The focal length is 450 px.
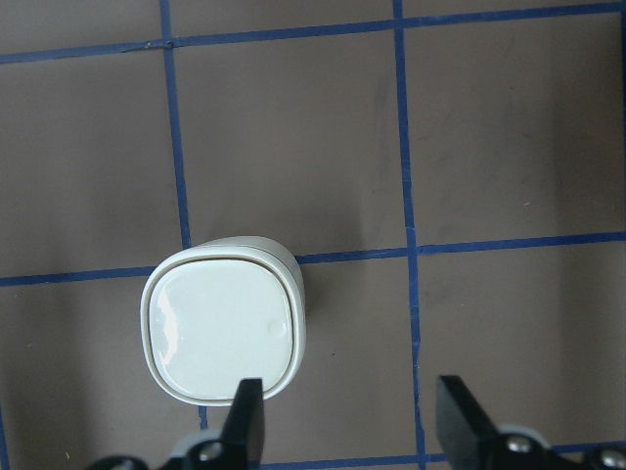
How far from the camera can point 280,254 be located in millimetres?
423

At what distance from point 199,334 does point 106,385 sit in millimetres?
225

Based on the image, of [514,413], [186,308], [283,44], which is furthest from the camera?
[514,413]

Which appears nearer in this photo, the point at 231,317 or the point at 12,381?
the point at 231,317

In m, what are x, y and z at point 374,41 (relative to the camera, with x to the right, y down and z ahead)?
(0.056, -0.192, 0.455)

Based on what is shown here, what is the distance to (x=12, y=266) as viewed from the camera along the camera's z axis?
48.6 centimetres

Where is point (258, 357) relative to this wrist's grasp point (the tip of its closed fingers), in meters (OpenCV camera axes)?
(-0.058, 0.039, 0.197)

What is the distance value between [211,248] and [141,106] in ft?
0.671

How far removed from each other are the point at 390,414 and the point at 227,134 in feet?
1.145

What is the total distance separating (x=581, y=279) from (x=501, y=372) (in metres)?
0.131

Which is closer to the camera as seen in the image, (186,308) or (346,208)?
(186,308)

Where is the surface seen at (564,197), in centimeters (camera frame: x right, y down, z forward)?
(25.5, -3.6, 46.9)

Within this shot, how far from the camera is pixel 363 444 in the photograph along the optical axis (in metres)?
0.501

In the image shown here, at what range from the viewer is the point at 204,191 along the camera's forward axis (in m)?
0.473

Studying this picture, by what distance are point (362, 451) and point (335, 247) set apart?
0.232 m

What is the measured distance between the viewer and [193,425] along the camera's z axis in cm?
50.7

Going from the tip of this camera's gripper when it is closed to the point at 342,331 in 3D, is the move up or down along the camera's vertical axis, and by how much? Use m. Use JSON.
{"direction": "down", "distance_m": 0.047}

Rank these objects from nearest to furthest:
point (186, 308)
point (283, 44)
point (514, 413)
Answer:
point (186, 308) → point (283, 44) → point (514, 413)

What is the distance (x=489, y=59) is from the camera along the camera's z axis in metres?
0.455

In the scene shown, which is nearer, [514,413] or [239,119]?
[239,119]

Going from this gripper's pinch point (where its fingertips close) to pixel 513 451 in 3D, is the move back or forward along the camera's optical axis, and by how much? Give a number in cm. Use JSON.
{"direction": "back", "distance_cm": 5.4}

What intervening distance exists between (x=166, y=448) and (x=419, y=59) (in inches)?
19.84

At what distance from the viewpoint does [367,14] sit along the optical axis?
45.2 cm

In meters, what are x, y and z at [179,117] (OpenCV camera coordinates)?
(-0.144, -0.118, 0.465)

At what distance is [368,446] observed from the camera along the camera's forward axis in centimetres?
50.2

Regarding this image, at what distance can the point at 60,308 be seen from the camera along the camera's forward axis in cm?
49.2

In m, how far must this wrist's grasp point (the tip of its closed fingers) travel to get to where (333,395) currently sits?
0.357
